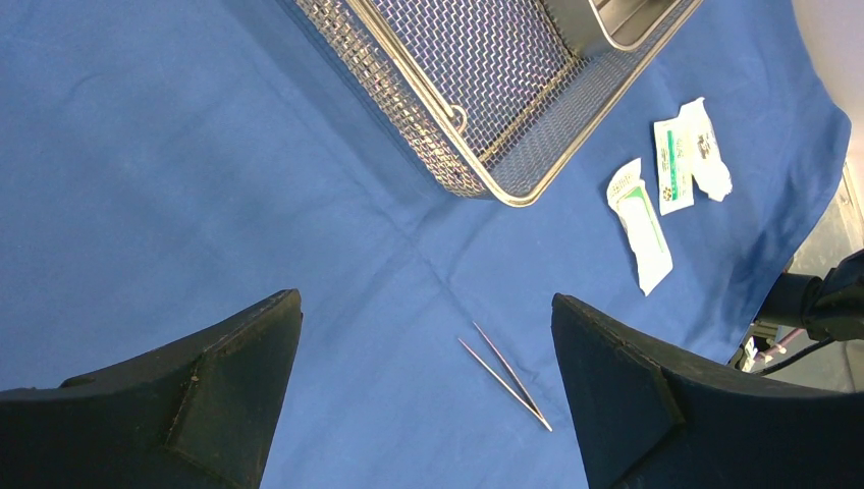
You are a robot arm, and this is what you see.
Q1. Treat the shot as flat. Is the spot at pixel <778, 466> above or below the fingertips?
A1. Below

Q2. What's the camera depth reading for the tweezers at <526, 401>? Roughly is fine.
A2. 37 cm

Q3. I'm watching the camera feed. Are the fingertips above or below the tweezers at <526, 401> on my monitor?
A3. Above

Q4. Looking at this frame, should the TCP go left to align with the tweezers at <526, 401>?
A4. No

